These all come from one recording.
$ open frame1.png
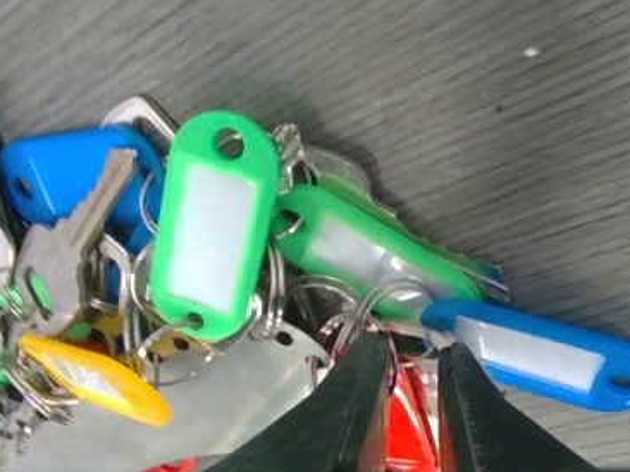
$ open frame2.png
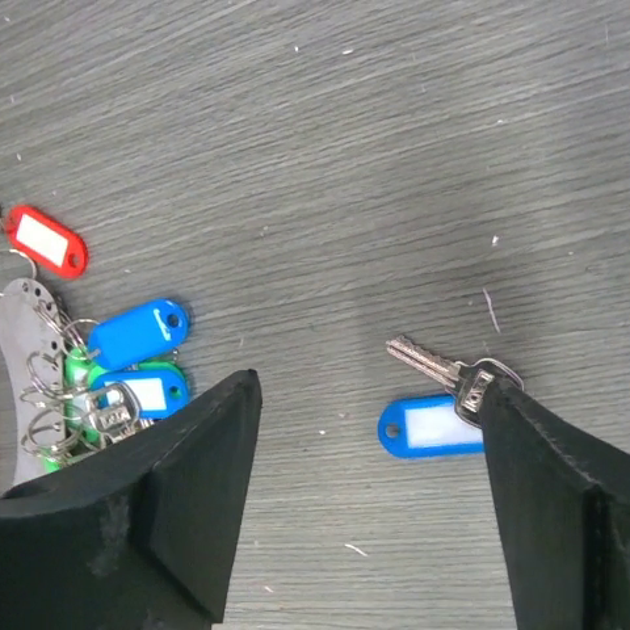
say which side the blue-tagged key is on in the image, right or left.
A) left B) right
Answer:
A
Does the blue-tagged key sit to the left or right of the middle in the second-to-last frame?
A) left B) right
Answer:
B
